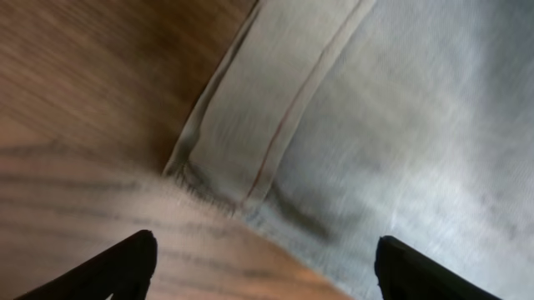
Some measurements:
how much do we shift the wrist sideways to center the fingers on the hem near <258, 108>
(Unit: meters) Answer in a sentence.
The lateral move that lines the hand up with the hem near <258, 108> is 0.003 m to the left.

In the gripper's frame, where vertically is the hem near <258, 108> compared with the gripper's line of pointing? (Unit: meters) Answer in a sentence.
Looking through the wrist camera, the vertical separation between the gripper's forward line and the hem near <258, 108> is 0.038 m up.

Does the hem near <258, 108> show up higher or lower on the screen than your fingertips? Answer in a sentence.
In the photo, the hem near <258, 108> appears higher than the fingertips.

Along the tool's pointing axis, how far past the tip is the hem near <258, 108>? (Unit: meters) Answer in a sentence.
The along-axis distance from the fingertips to the hem near <258, 108> works out to 0.039 m.

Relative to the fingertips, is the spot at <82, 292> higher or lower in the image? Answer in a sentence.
The spot at <82, 292> is lower in the image.

